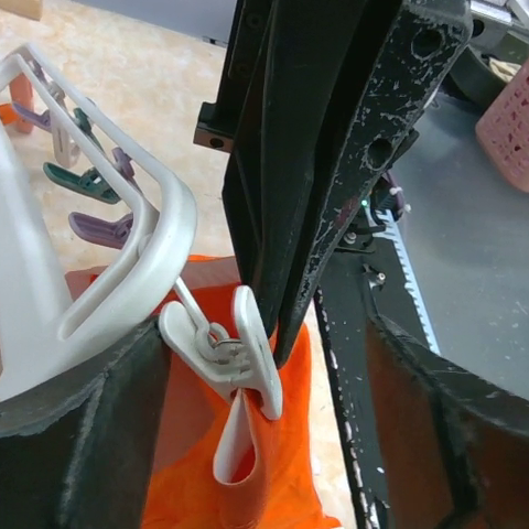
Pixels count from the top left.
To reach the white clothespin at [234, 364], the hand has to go left.
